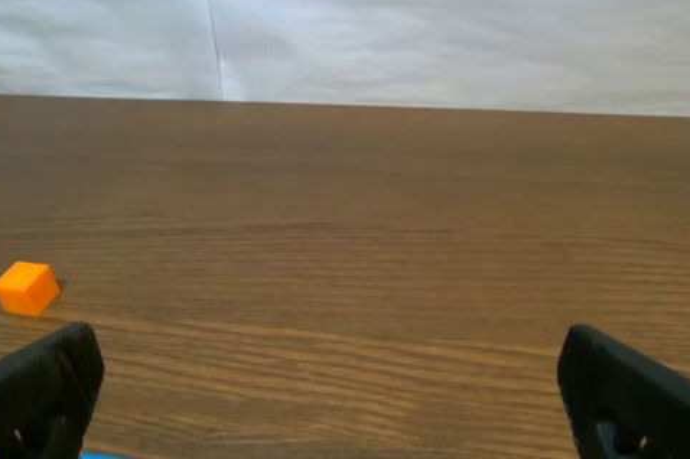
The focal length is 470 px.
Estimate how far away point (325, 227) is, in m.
0.417
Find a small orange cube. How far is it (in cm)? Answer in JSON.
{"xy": [25, 287], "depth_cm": 32.2}
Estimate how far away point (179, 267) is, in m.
0.375
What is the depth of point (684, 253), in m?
0.383
